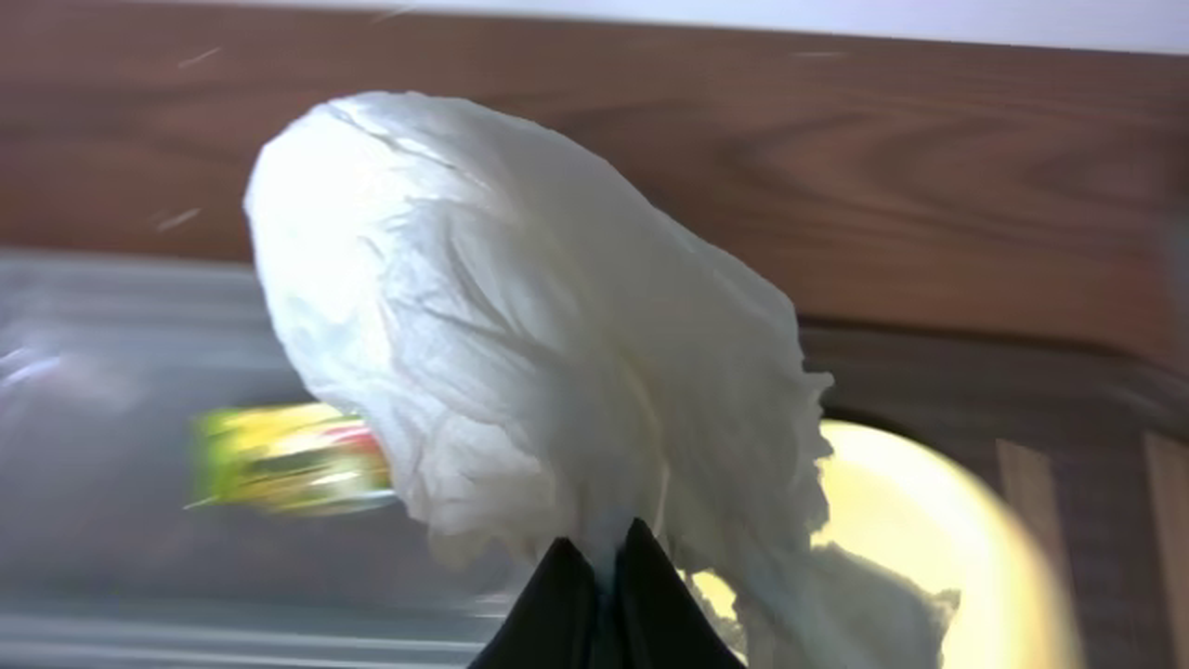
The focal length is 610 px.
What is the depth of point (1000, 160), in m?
0.368
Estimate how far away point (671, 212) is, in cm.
35.2
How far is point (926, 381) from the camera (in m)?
0.317
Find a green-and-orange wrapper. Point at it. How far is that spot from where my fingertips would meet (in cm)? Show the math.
Where the fingertips would meet: pixel (594, 549), depth ≈ 9.5 cm
Green-and-orange wrapper: pixel (288, 461), depth ≈ 28.7 cm
Forward = object depth − fingertip depth = 28.7 − 9.5 = 19.2 cm
Right of the fingertips ≈ -14.8 cm
Down from the fingertips ≈ 2.7 cm
Distance = √(forward² + right² + down²) = √(19.2² + (-14.8)² + 2.7²) = 24.4 cm
